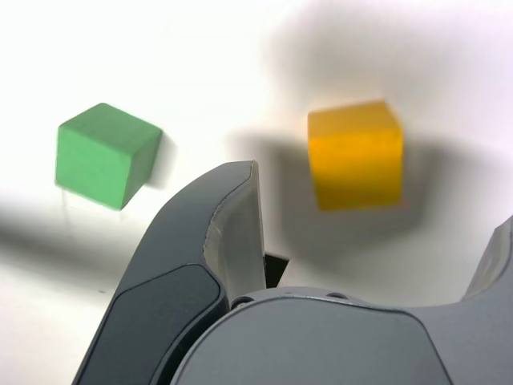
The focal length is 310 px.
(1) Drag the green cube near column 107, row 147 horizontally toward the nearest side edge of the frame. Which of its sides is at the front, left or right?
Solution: left
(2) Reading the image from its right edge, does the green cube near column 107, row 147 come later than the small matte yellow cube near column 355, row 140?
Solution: yes
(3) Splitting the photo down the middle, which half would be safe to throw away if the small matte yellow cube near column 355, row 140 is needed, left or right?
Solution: left
